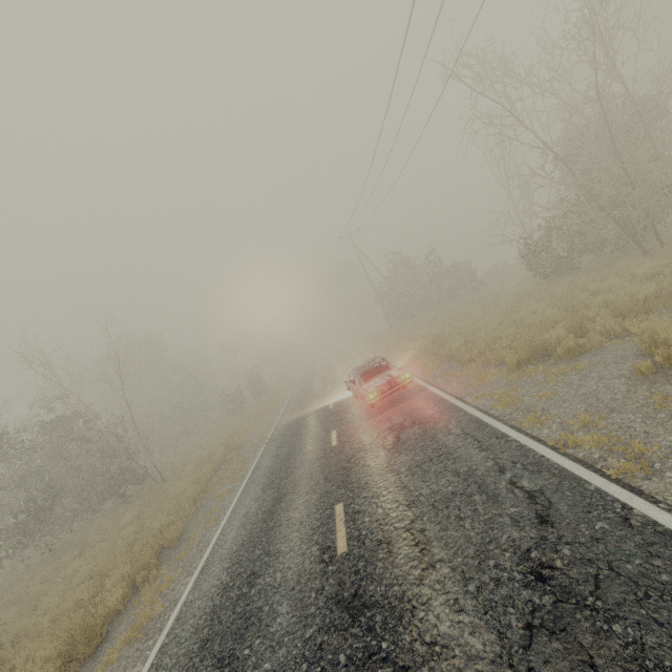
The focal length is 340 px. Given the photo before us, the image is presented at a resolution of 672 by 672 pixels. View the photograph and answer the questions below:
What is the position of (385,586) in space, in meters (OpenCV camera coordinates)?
(0.64, 3.22, 4.32)

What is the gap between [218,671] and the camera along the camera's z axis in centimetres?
443

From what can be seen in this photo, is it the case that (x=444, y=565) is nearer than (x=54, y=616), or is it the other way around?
(x=444, y=565)

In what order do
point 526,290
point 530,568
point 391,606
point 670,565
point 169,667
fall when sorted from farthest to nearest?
point 526,290 > point 169,667 > point 391,606 > point 530,568 > point 670,565

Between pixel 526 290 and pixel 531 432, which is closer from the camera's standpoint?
pixel 531 432

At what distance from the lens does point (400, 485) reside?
251 inches

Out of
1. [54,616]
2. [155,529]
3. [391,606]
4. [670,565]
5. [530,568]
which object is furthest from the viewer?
[155,529]

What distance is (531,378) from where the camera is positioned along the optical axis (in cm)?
852

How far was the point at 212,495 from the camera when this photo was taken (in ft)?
42.6

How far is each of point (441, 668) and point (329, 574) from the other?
2267 millimetres

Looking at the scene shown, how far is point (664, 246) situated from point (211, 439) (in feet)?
93.1

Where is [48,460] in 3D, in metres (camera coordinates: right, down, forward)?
(-15.89, 6.89, 18.59)

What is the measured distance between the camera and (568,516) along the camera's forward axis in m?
4.04

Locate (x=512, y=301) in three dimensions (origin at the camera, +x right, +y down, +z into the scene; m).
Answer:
(9.03, -1.74, 17.16)

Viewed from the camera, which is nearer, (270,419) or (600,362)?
(600,362)

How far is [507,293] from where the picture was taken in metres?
20.5

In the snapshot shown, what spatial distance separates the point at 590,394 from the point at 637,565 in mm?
4137

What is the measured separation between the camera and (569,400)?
22.1ft

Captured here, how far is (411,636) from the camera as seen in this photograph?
3535 millimetres

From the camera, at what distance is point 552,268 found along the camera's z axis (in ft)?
54.6

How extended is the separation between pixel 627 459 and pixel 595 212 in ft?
41.8

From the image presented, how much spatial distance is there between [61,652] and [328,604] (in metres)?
6.26

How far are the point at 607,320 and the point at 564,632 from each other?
8519 millimetres
